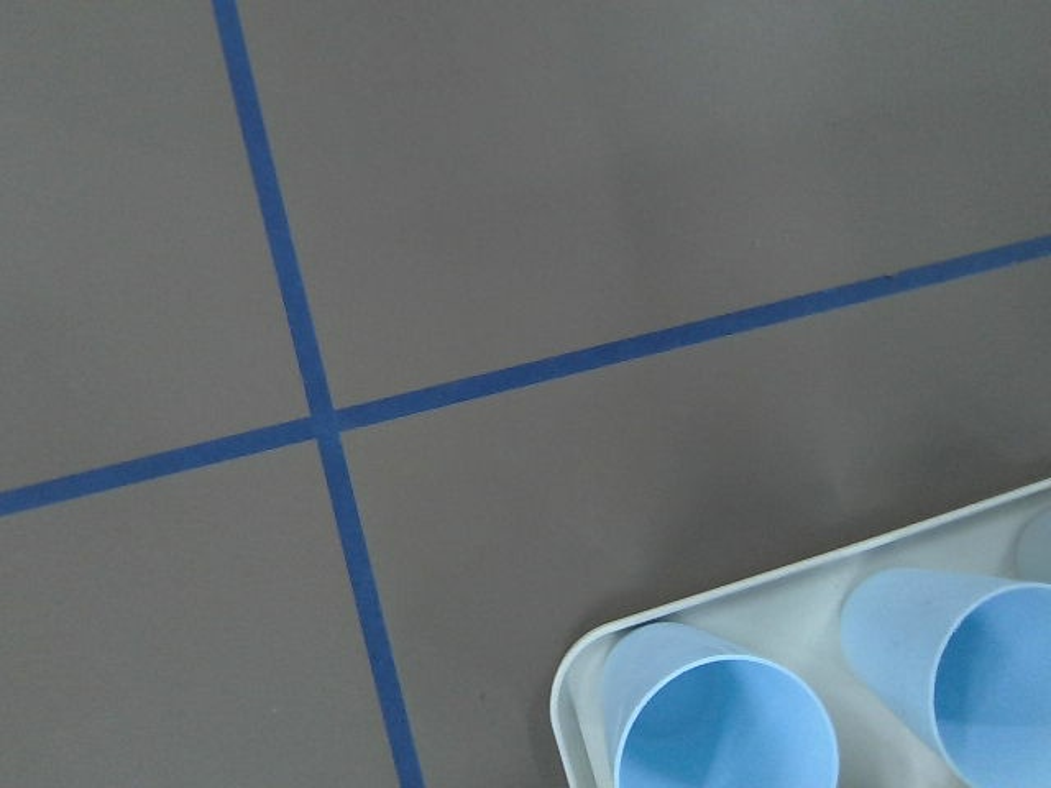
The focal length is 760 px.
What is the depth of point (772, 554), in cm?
34.3
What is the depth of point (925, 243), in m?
0.356
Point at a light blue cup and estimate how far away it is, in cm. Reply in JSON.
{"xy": [702, 713], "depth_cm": 32.6}
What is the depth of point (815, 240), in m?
0.351
